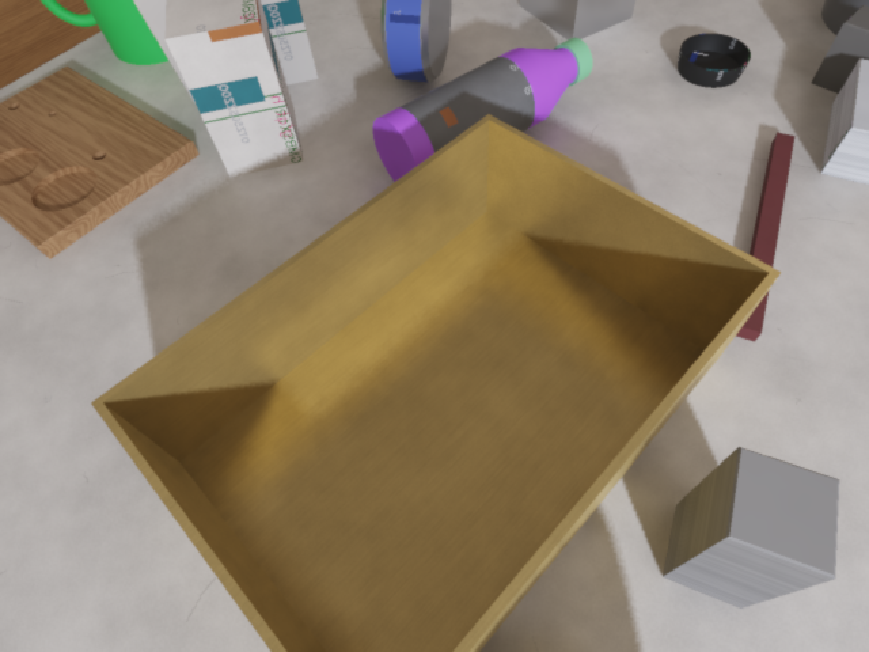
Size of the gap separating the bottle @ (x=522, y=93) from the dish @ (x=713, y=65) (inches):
3
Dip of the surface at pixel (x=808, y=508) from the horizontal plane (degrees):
0
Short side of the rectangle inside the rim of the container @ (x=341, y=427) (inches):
6
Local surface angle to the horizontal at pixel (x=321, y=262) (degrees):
90
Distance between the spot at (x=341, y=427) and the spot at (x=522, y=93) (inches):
10
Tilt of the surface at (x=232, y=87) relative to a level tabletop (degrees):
90
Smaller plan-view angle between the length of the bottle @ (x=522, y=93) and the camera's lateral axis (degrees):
37
